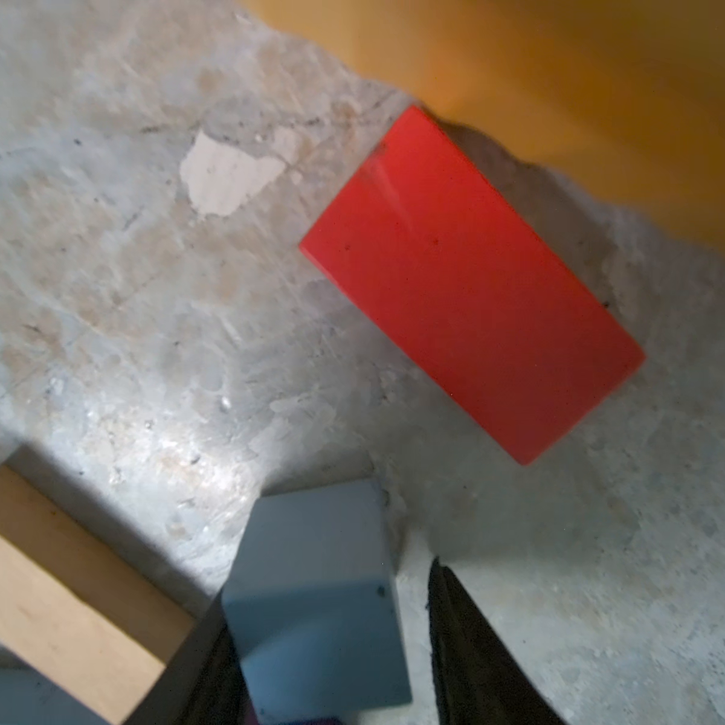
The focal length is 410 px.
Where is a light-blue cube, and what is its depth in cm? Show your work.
Position in the image: (307, 595)
Endpoints: (224, 615), (395, 591)
Span in pixels = sqrt((395 - 224)^2 + (615 - 591)^2) = 173 px
Real span: about 3.1 cm
Depth = focal length * real span / span in pixels = 410 * 3.1 / 173 = 7.3 cm
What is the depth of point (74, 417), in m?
0.097
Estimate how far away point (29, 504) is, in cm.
9.4
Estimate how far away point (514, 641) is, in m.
0.112
